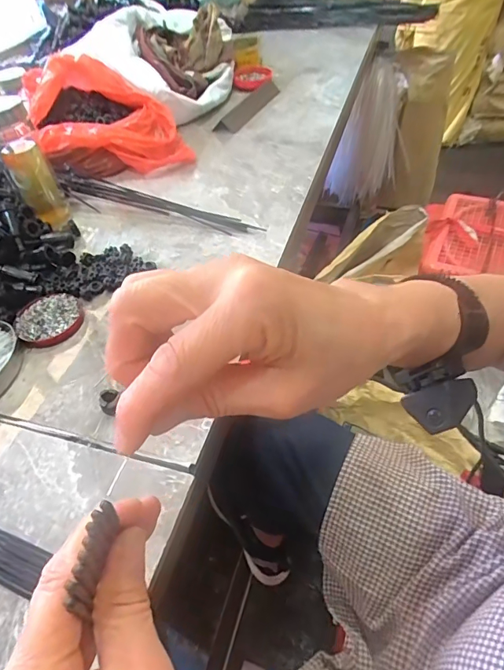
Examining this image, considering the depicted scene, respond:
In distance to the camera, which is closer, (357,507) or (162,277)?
(162,277)

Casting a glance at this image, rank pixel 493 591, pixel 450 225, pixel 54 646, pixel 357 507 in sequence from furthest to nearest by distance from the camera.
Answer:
pixel 450 225 → pixel 357 507 → pixel 493 591 → pixel 54 646

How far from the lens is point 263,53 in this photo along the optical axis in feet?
3.497

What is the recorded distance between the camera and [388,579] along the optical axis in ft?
1.563

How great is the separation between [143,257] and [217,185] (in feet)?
0.695

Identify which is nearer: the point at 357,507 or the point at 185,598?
the point at 357,507

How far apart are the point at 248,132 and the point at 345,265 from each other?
0.326m

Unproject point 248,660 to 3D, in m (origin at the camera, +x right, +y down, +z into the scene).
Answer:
(-0.008, 0.673, 0.896)

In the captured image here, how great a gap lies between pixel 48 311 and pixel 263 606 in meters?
0.796

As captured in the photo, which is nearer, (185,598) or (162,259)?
(162,259)

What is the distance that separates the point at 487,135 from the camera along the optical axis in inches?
79.13

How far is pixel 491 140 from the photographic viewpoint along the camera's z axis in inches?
79.17

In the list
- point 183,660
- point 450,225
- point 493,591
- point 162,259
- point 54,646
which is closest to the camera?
point 54,646

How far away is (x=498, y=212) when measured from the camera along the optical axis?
105.1cm

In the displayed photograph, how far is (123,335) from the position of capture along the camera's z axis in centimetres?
17.6

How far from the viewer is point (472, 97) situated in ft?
6.306

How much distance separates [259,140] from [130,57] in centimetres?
29.7

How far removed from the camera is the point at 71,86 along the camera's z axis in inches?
32.67

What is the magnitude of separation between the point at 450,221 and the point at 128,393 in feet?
3.503

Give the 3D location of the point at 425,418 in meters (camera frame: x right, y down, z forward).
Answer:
(0.112, 0.054, 0.282)

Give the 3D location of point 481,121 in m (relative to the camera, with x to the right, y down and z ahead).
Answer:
(1.043, -0.972, 1.992)

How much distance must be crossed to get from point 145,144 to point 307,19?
0.746m

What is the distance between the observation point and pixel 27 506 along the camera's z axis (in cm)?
39.4
